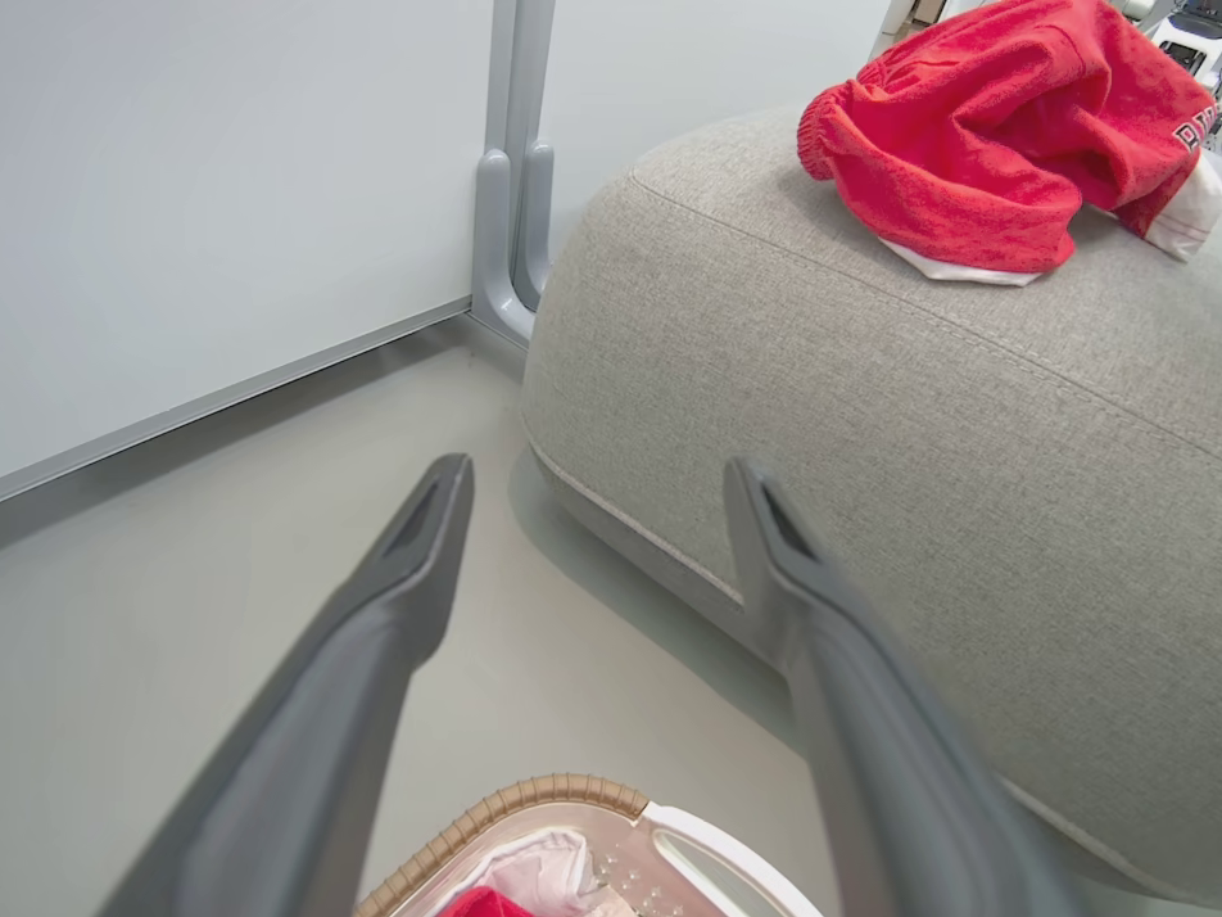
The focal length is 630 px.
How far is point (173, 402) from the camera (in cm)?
49.5
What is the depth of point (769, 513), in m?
0.091
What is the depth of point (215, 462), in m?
0.562
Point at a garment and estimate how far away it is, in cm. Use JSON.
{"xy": [1022, 117], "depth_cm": 29.9}
